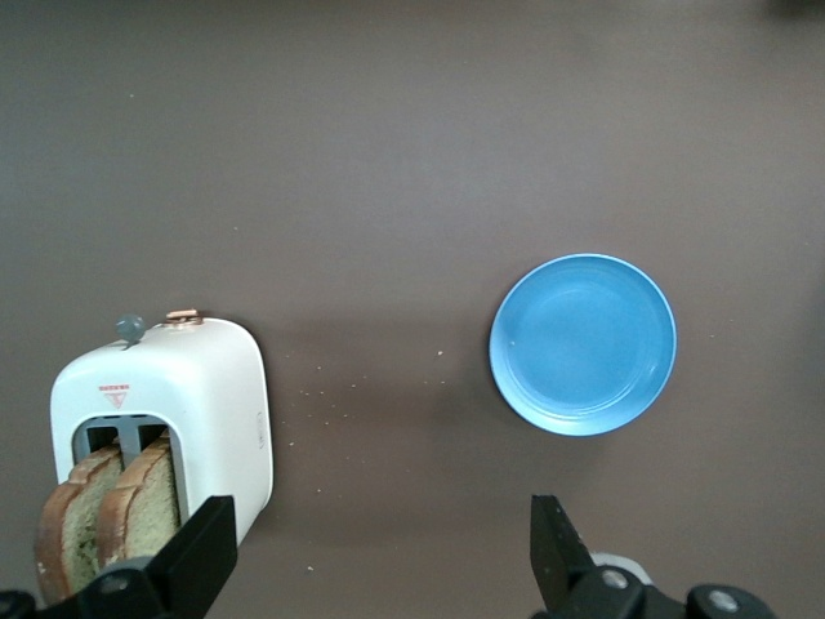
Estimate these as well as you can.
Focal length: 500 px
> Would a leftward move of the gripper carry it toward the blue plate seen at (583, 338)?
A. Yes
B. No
B
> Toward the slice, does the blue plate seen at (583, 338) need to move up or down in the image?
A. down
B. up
A
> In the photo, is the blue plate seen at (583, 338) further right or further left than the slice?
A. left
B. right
B
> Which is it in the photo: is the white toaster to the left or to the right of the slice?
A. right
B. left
A
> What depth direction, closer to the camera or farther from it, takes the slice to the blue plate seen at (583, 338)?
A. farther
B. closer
A
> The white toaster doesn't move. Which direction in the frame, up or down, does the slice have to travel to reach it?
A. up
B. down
A
